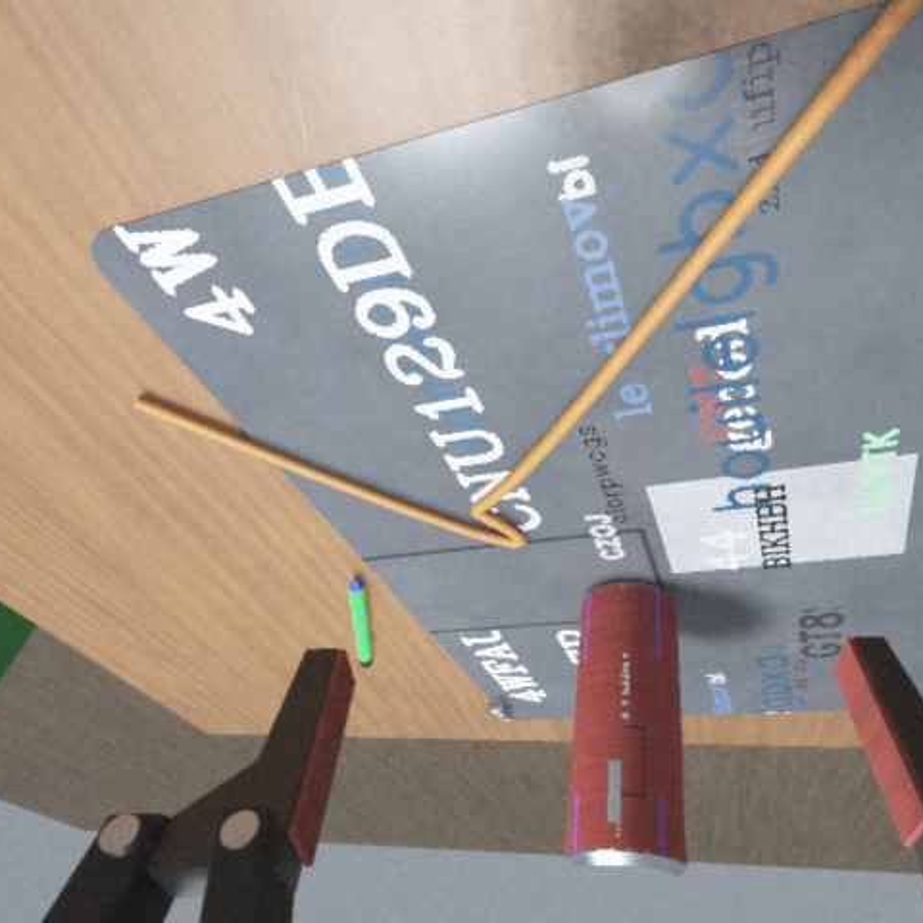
Would lining up on the can mean heading right? True or false?
true

Which one's nearer to the gripper jaws — the bolt or the pen?
pen

What lateral correction lines the TCP up with the point at (714,16) (inches)? Positive means left.
-1.4

Estimate how much forward motion is left before the fingertips draw even with the can. Report lengths in inches.
3.4

The point at (714,16): how far in front of the fingers, along the direction the hand points (inches)?
4.9

How far ahead of the fingertips is the point at (272,391), measured along the gripper's pointing direction (inches)?
6.5

how far do the fingers have to go forward to get to the point at (891,498)
Report lengths in inches.
5.7

